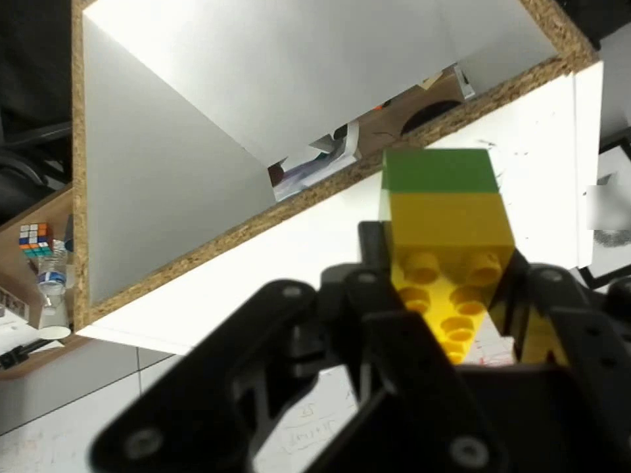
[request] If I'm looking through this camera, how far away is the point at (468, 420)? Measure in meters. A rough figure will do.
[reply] ~0.07 meters
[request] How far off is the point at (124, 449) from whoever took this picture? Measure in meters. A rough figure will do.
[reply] ~0.07 meters
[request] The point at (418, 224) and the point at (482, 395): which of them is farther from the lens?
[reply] the point at (418, 224)
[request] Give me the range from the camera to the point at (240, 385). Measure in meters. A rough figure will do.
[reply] ~0.09 meters
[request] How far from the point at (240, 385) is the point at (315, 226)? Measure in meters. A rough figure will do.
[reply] ~0.14 meters
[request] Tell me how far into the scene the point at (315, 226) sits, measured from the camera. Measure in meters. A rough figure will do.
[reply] ~0.23 meters
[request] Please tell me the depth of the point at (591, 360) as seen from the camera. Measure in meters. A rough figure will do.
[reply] ~0.09 meters
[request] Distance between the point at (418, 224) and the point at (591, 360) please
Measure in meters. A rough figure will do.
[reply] ~0.06 meters
